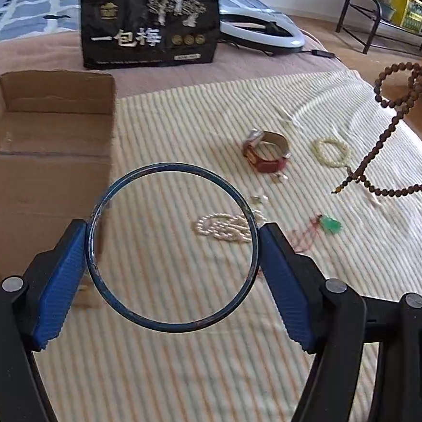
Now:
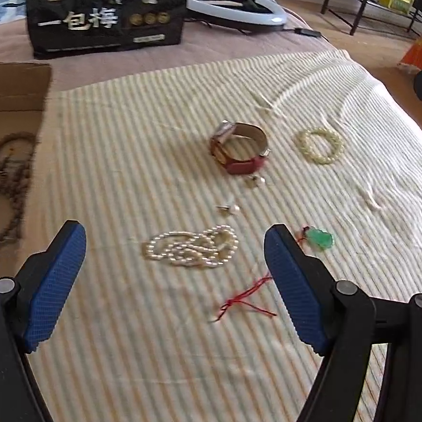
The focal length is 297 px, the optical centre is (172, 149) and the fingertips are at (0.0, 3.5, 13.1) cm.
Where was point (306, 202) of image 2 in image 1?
[319, 196]
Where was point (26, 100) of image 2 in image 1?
[84, 104]
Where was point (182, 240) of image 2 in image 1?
[224, 220]
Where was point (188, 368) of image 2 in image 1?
[229, 321]
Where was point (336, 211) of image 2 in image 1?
[344, 205]
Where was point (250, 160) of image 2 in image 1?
[275, 160]
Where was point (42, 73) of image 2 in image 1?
[104, 82]
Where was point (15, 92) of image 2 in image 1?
[75, 97]
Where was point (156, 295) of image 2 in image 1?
[204, 262]
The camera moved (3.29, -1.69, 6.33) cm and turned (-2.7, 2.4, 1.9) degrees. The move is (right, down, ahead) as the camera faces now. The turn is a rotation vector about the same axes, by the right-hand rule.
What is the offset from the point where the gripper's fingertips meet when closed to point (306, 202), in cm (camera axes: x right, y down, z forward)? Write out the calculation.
Match in image 1: (319, 196)
Lens distortion: large, but it has little effect on this depth
With the camera's turn undone = (319, 196) rotated by (2.7, -2.4, -1.9) degrees = (304, 176)
Shift in y = 176 - 202 = -26 px
Pixels from centre = 176 - 149 = 27 px
Depth = (focal length * move down - pixels from centre * move ahead) / shift = (297 * (-1.69) - 27 * 6.33) / (-26) = (-501.93 - 170.91) / (-26) = -672.84 / (-26) = 25.9 cm
Right of the camera: about 12.8 cm
Down from the camera: about 5.0 cm
Offset = (right, down, depth) - fingertips = (12.8, 5.0, 25.9) - (0.0, 3.5, 13.1) = (12.8, 1.5, 12.8) cm
Between the fingers? no
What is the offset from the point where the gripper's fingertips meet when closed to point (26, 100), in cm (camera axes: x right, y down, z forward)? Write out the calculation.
Match in image 1: (84, 104)
Lens distortion: too large to triangulate
Depth by eye: about 29.6 cm
Right of the camera: about -16.1 cm
Down from the camera: about -5.4 cm
Offset = (right, down, depth) - fingertips = (-16.1, -5.4, 29.6) - (0.0, 3.5, 13.1) = (-16.1, -8.9, 16.5) cm
Between the fingers? no
